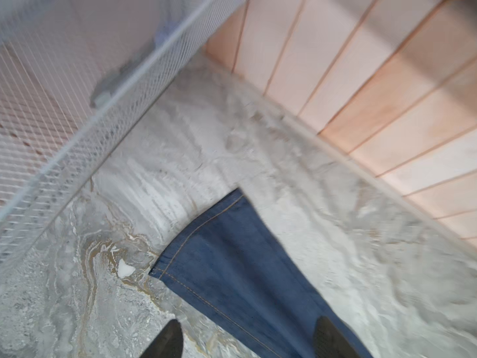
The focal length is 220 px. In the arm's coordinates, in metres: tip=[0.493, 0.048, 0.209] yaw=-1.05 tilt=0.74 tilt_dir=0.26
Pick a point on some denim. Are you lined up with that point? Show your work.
Denim: pixel (224, 265)
Going straight down, the gripper lands at: (214, 283)
Error right in the picture ≈ 0.013 m
Error up in the picture ≈ 0.021 m
Picture right, in the arm's axes = (cos(yaw), sin(yaw)) = (cos(-1.05), sin(-1.05)) = (0.498, -0.867)
Picture up, in the arm's axes = (-sin(yaw), cos(yaw)) = (0.867, 0.498)
Move = error right * picture right + error up * picture up = 0.013 * (0.498, -0.867) + 0.021 * (0.867, 0.498) = (0.025, -0.001) m
New position = tip + move = (0.493, 0.048) + (0.025, -0.001) = (0.518, 0.047) m
Length of the move = sqrt(0.025^2 + (-0.001)^2) = 0.025 m
Lined up (within 0.02 m)? 0.025 >= 0.02, so no
